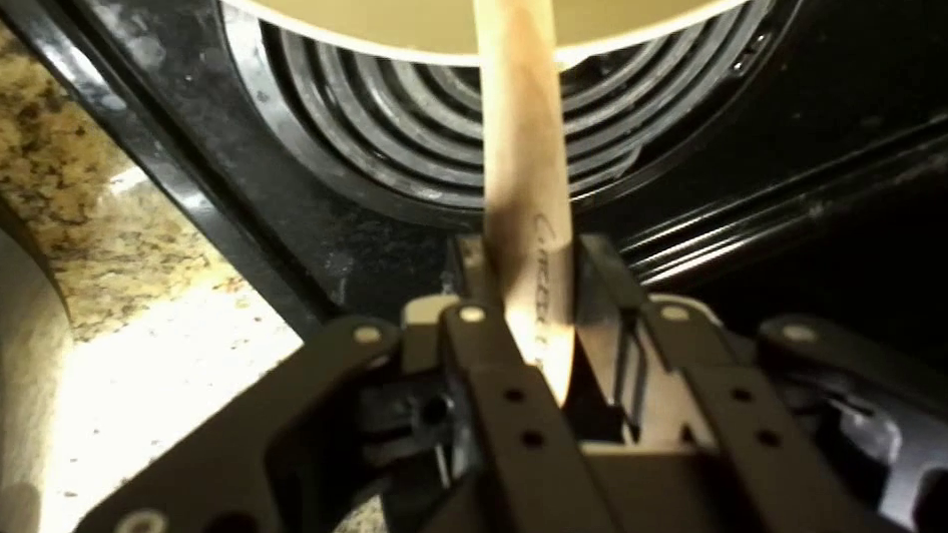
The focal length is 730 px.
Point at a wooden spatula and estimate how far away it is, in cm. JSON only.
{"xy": [525, 162], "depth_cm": 15.7}
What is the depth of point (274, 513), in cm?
8.5
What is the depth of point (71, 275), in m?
0.388
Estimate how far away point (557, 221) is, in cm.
16.0
